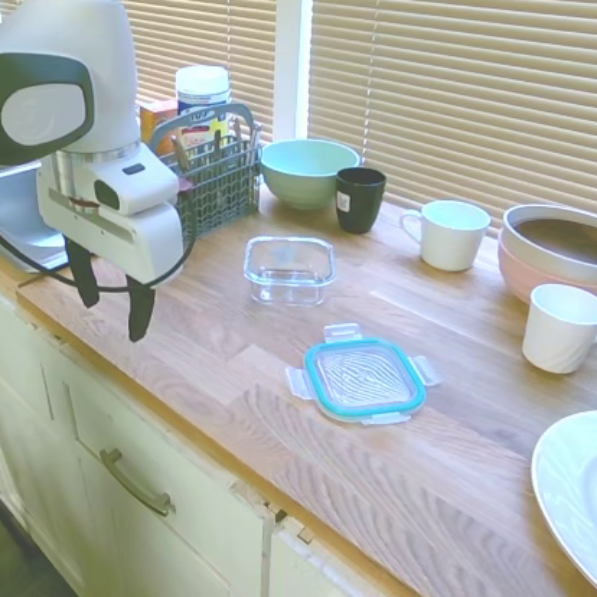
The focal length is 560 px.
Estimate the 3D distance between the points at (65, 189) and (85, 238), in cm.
7.5
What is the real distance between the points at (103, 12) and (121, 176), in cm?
13.4
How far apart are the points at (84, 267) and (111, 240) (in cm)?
10.2
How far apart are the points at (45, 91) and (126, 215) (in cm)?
12.9
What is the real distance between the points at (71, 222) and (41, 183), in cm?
5.7
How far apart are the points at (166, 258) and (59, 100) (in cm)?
16.9
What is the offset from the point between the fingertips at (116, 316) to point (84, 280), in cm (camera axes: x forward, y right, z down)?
-0.2, -3.6, -4.1
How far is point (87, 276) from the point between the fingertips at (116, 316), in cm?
5.7
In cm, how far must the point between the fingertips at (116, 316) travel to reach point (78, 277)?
6.2
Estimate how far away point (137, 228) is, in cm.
49.7
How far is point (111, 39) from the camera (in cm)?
45.9
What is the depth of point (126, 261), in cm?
54.4
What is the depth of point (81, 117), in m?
0.444
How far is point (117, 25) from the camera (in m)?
0.460
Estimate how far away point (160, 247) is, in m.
0.511
